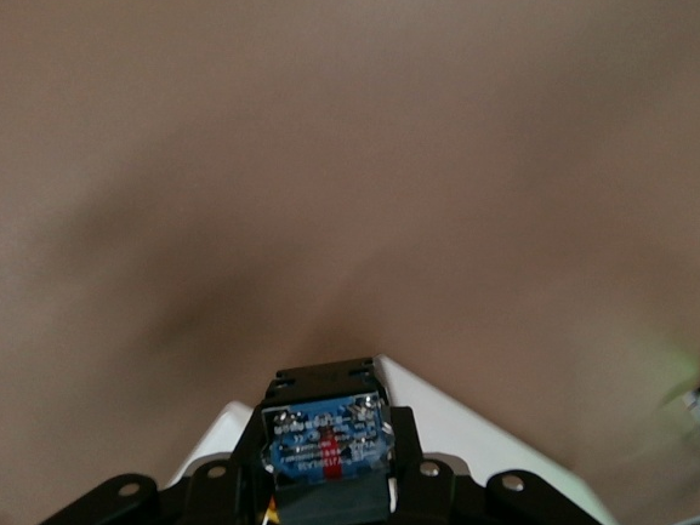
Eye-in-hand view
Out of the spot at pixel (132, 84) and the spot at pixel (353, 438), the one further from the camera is the spot at pixel (132, 84).
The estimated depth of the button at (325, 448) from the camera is 129 mm.
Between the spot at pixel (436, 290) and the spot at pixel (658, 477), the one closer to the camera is the spot at pixel (436, 290).
